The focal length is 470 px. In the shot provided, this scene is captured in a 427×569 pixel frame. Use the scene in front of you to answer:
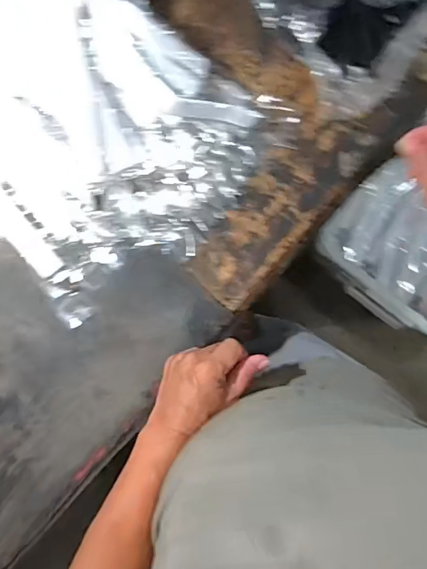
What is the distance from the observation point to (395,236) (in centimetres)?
119.5

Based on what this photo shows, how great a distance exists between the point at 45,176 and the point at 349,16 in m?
0.429

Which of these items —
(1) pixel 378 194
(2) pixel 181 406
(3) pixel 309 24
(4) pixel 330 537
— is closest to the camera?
(4) pixel 330 537

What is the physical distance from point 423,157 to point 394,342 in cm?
104.6

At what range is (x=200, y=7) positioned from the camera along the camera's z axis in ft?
1.899

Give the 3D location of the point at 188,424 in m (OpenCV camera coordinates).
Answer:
(-0.024, 0.136, 0.473)

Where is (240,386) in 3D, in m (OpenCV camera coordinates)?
(0.028, 0.103, 0.495)

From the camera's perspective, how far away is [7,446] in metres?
0.573

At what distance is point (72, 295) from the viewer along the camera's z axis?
1.883ft

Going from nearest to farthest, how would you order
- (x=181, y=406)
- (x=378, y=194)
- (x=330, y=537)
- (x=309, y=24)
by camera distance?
(x=330, y=537), (x=181, y=406), (x=309, y=24), (x=378, y=194)

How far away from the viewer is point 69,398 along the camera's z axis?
0.575m

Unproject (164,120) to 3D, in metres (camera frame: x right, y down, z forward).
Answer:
(-0.056, -0.187, 0.529)

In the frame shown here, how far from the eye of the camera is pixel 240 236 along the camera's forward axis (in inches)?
22.90

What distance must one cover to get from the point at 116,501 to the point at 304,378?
0.783 feet

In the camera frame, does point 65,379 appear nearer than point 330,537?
No

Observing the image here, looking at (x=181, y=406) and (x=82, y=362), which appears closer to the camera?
(x=181, y=406)

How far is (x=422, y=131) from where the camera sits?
0.482 m

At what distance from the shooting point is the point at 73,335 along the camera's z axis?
574 mm

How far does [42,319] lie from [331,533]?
0.428m

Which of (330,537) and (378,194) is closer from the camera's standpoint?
(330,537)

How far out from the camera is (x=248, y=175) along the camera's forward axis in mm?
587

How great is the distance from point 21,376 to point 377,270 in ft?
2.924

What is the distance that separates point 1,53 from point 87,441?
44.8 cm
